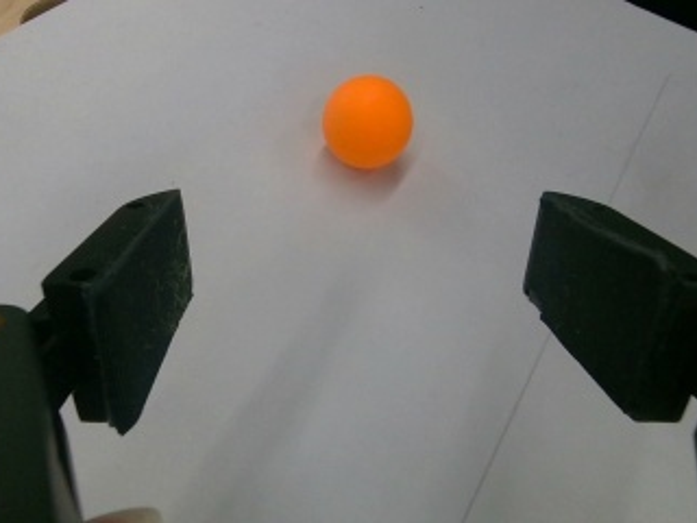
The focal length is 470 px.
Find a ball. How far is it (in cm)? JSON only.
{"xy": [367, 120], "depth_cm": 19.3}
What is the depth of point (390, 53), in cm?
27.0
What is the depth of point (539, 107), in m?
0.262
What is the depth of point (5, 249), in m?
0.183
